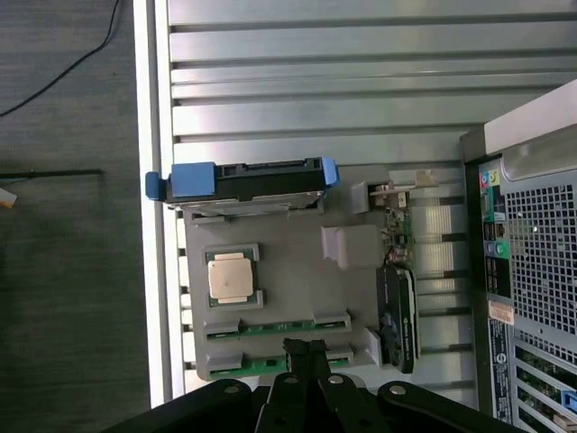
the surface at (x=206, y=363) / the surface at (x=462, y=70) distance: 16 inches
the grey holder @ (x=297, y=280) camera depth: 15 inches
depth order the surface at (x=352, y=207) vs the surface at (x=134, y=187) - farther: the surface at (x=134, y=187)
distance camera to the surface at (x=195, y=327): 14 inches
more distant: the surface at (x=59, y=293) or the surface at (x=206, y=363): the surface at (x=59, y=293)
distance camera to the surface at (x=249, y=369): 14 inches
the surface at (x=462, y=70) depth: 15 inches
